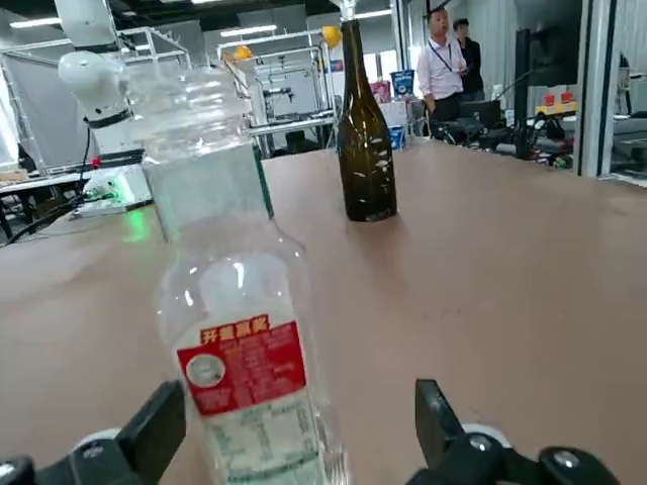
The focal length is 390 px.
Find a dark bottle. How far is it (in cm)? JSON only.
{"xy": [365, 140], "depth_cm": 59.1}
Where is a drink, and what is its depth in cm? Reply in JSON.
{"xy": [235, 312], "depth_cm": 13.2}
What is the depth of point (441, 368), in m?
0.275
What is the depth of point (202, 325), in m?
0.131
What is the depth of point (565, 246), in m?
0.432
